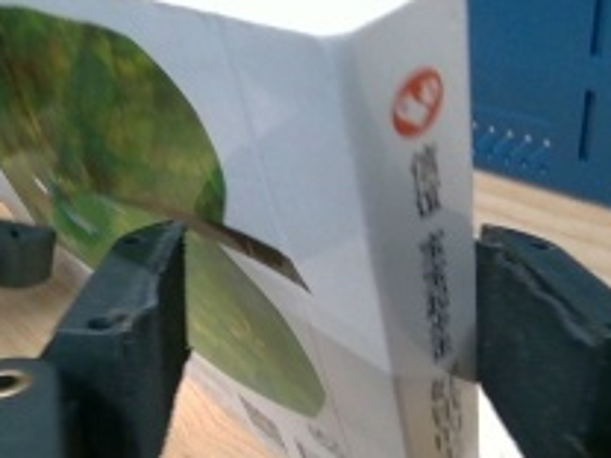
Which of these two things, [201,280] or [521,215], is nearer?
[201,280]

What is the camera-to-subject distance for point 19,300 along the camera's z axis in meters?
0.23

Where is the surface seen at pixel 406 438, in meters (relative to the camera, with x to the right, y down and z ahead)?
(0.014, 0.030, 0.090)

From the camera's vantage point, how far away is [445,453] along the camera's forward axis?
9.9 centimetres

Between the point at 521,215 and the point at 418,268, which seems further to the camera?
the point at 521,215

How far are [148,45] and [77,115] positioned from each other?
44mm

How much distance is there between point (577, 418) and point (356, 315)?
28 millimetres

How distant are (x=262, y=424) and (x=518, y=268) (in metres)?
0.10

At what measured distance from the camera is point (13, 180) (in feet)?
0.66

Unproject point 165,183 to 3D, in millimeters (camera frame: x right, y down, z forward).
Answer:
(-22, -7, 101)

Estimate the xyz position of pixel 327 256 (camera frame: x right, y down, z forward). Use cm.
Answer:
(0.3, 0.3, 7.8)

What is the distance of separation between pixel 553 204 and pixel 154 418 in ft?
0.56

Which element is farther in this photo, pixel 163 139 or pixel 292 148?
pixel 163 139

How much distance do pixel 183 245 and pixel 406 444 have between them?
0.04 metres

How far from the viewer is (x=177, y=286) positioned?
0.09 meters

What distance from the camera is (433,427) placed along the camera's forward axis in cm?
9.4

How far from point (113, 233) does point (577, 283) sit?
0.12 metres

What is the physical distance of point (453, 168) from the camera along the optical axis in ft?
0.25

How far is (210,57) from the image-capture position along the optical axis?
0.07 meters

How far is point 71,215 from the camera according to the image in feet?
0.59

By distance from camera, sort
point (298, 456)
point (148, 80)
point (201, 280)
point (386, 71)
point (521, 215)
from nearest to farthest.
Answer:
point (386, 71)
point (148, 80)
point (201, 280)
point (298, 456)
point (521, 215)

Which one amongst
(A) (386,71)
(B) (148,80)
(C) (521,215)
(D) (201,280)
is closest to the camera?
(A) (386,71)

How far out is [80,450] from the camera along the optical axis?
7.0 cm
